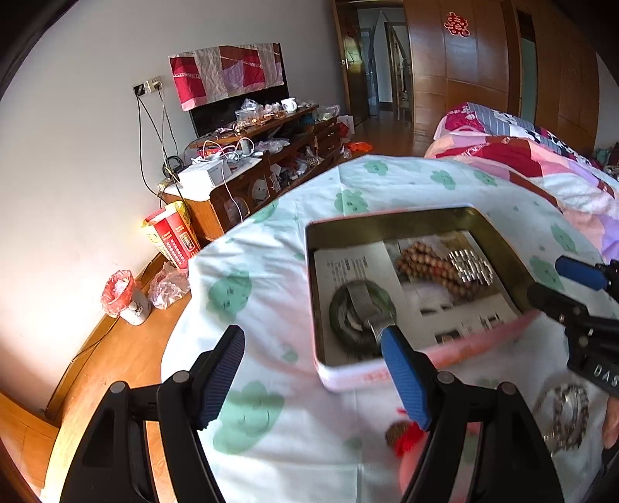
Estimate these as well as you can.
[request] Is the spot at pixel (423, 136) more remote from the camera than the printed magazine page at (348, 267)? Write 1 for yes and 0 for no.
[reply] 1
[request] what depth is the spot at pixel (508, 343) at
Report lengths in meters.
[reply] Depth: 0.149 m.
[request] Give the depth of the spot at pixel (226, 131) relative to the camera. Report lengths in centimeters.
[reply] It's 112.8 cm away.
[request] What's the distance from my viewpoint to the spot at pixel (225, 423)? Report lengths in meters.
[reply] Roughly 0.133 m from the viewpoint.
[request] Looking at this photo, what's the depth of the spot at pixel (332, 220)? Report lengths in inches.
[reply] The depth is 9.1 in.
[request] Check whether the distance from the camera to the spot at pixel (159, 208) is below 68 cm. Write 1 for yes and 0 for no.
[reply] 0
